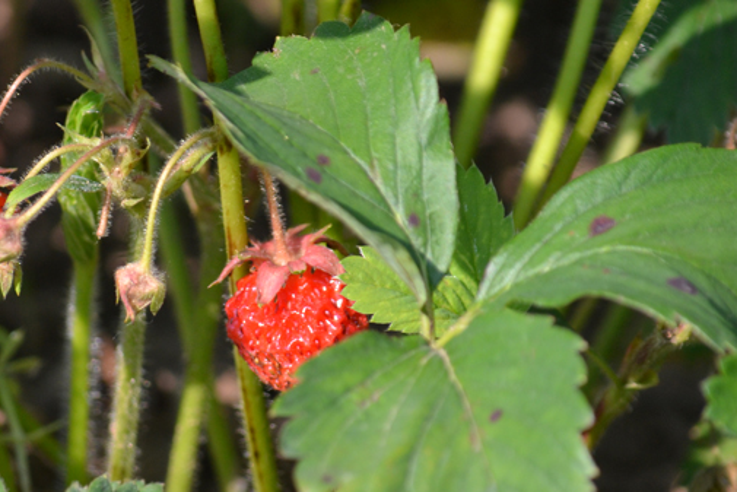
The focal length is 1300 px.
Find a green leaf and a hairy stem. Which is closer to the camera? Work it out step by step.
Green leaf: pixel (352, 136), depth ≈ 18.6 cm
Hairy stem: pixel (79, 370), depth ≈ 24.0 cm
Comparison: 18.6 < 24.0
Answer: green leaf
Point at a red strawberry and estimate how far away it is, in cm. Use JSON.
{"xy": [289, 307], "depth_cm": 19.7}
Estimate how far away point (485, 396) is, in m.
0.160
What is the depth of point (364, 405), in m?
0.162
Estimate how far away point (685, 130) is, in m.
0.267
